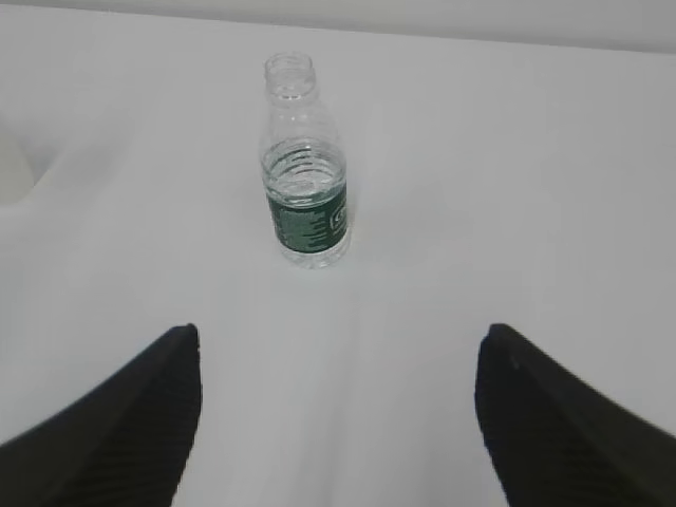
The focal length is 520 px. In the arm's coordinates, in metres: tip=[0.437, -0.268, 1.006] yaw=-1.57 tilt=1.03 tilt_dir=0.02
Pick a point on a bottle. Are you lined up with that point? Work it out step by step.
Bottle: pixel (304, 167)
Going straight down, the gripper lands at: (341, 498)
Error right in the picture ~ -0.021 m
Error up in the picture ~ 0.186 m
Picture right, in the arm's axes = (cos(yaw), sin(yaw)) = (cos(-1.57), sin(-1.57)) = (0.001, -1.000)
Picture up, in the arm's axes = (-sin(yaw), cos(yaw)) = (1.000, 0.001)
Move = error right * picture right + error up * picture up = -0.021 * (0.001, -1.000) + 0.186 * (1.000, 0.001) = (0.186, 0.021) m
New position = tip + move = (0.437, -0.268) + (0.186, 0.021) = (0.623, -0.247) m
Distance to move = sqrt(0.186**2 + 0.021**2) = 0.187 m
Lined up (within 0.02 m)? 0.187 >= 0.02, so no
